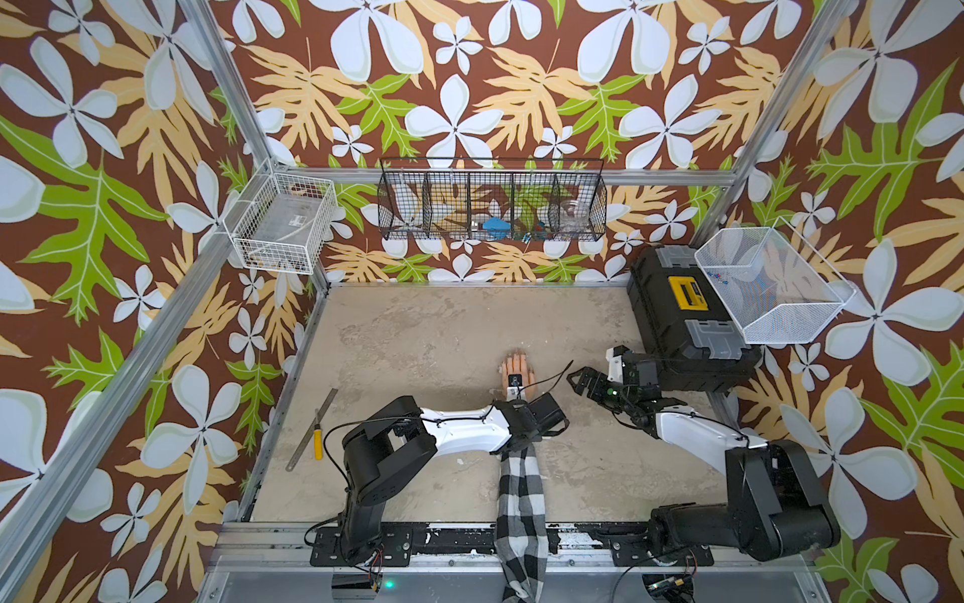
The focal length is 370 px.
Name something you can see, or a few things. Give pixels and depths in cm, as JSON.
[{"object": "black wire basket with compartments", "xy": [455, 199], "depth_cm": 100.1}, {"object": "black yellow tool case", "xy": [691, 341], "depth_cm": 86.9}, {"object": "white wire basket", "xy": [280, 222], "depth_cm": 86.9}, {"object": "white mesh basket", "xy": [772, 286], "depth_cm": 84.5}, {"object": "aluminium frame rail back", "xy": [354, 176], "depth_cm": 93.7}]
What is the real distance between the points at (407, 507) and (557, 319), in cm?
67.2
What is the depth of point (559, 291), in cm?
122.2
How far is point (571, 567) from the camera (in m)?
0.736
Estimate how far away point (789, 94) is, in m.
0.791
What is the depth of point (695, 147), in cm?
90.9
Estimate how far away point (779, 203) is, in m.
0.829
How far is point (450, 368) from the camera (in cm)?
104.3
